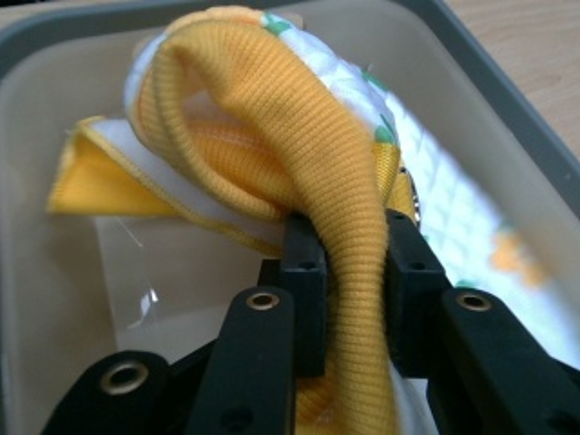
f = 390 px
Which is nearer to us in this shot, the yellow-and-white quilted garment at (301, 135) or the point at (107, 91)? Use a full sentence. In the comparison between the yellow-and-white quilted garment at (301, 135) and the point at (107, 91), the closer to the camera is the yellow-and-white quilted garment at (301, 135).
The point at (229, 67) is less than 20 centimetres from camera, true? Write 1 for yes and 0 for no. 1
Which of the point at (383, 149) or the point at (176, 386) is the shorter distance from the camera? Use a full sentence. Depth-wise, of the point at (383, 149) and the point at (176, 386), the nearer is the point at (176, 386).
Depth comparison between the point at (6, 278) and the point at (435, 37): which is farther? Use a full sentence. Seen from the camera, of the point at (6, 278) and the point at (435, 37) the further one is the point at (435, 37).
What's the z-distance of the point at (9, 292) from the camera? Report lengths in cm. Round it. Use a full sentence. The point at (9, 292) has a depth from the camera of 12 centimetres.
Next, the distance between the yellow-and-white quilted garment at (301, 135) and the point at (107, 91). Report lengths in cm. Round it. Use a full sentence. distance from the yellow-and-white quilted garment at (301, 135) to the point at (107, 91) is roughly 13 centimetres
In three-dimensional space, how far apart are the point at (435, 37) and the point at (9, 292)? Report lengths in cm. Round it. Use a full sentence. The estimated distance from the point at (9, 292) to the point at (435, 37) is 19 centimetres.
